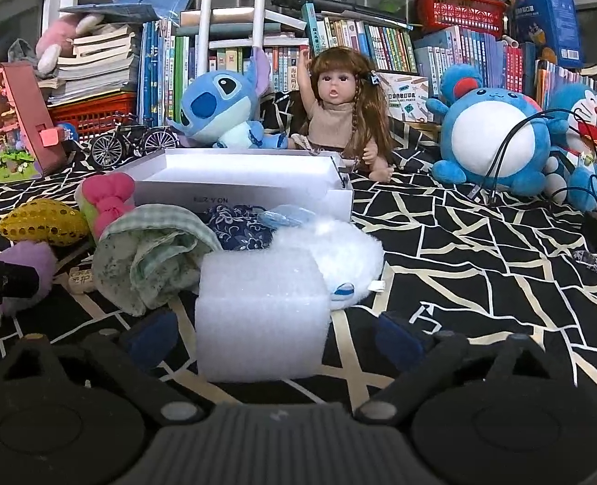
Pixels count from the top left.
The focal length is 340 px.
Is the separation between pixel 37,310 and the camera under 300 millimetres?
Yes.

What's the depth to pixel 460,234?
339 millimetres.

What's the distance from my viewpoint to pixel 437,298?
228 millimetres.

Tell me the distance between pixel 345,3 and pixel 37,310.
761 millimetres.

